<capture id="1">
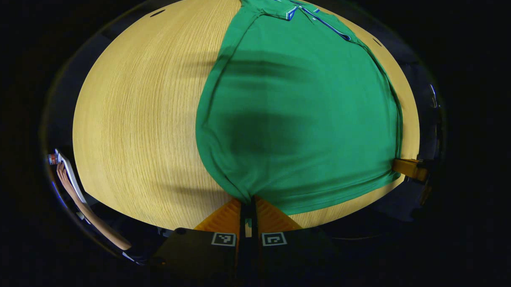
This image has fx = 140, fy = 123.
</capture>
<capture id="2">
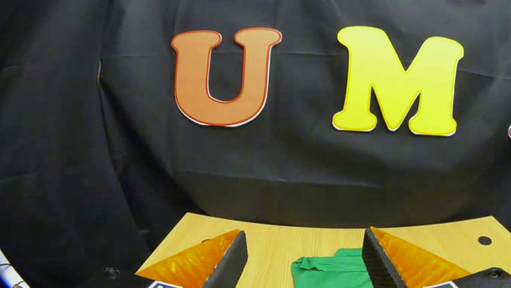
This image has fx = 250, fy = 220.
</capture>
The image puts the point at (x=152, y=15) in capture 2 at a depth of 49.4 centimeters.
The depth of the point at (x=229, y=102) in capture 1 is 13.2 centimeters.
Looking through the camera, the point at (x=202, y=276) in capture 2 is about 9.4 centimeters away.
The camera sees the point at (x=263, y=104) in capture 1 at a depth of 13.5 centimeters.
